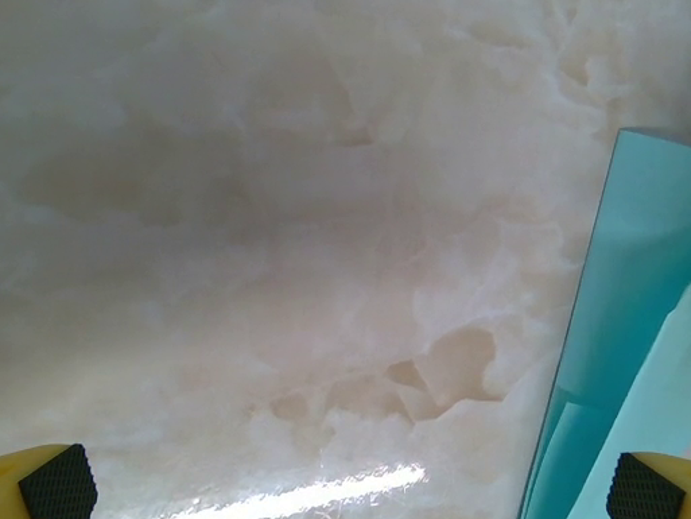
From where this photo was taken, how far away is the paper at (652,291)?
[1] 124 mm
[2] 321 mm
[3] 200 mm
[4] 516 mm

3

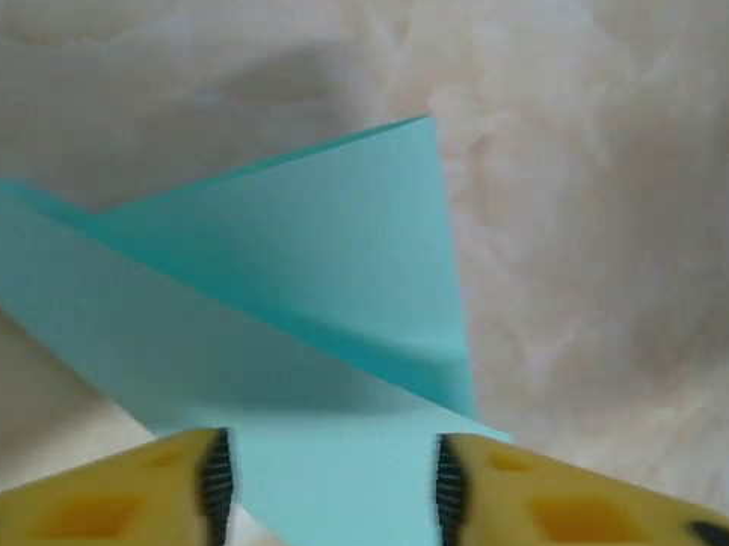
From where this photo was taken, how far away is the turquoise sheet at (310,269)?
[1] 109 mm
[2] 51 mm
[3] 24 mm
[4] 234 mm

1

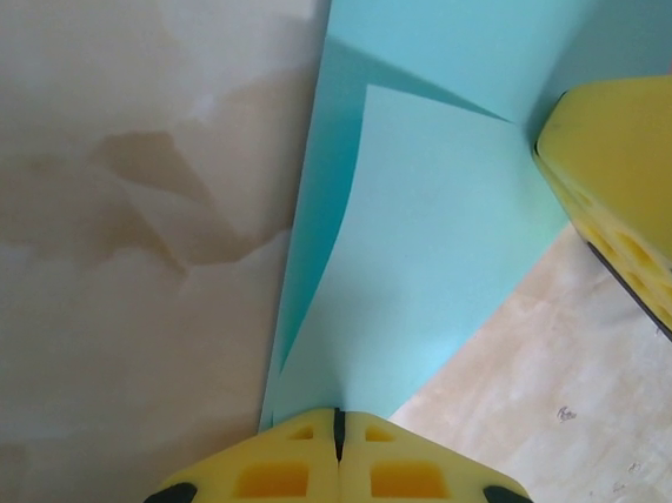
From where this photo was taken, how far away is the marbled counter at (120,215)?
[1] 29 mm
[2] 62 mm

2

